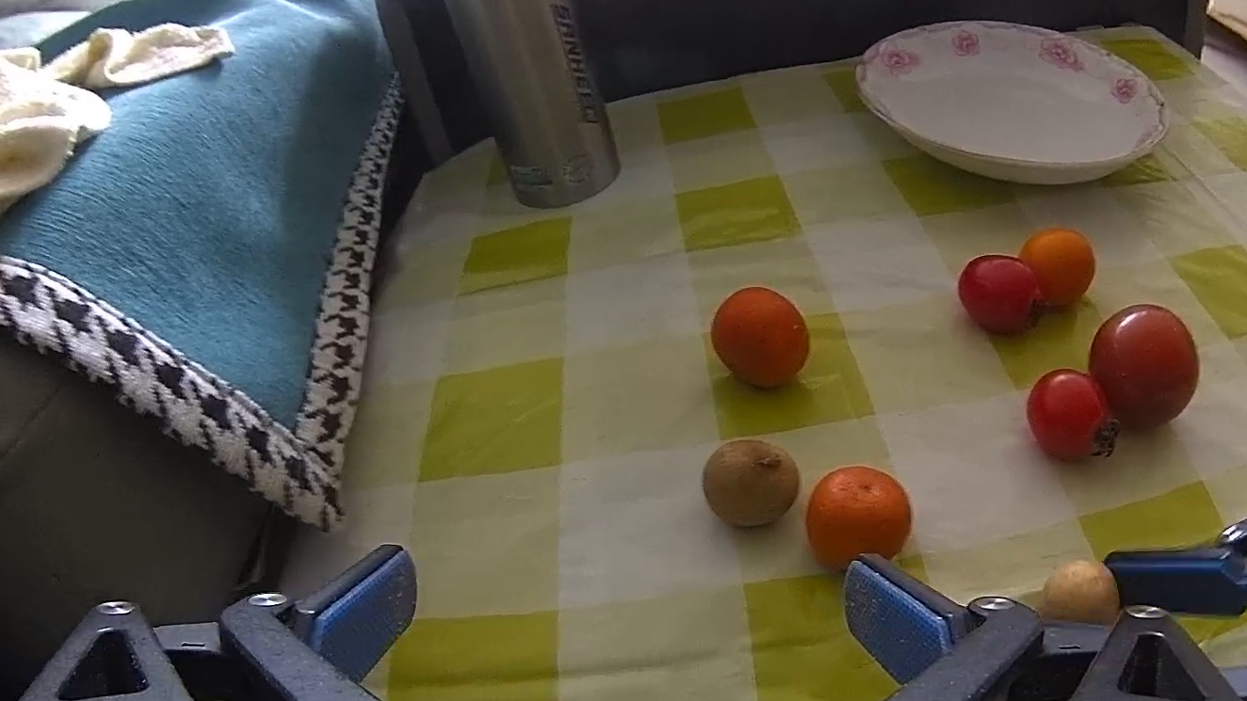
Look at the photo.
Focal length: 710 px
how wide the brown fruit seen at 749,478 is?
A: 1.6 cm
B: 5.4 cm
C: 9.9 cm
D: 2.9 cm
D: 2.9 cm
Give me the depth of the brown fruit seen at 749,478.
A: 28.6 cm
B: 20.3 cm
B: 20.3 cm
